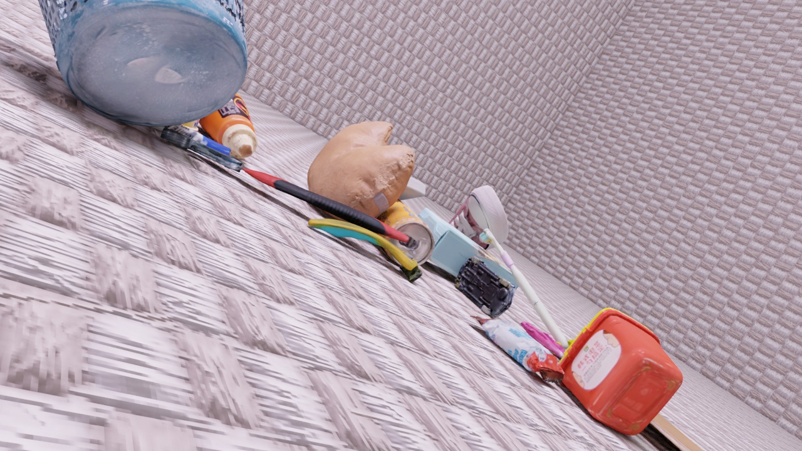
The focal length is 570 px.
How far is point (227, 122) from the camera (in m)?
0.70
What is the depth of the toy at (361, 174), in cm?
75.5
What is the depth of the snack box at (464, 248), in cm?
81.8
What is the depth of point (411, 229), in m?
0.69
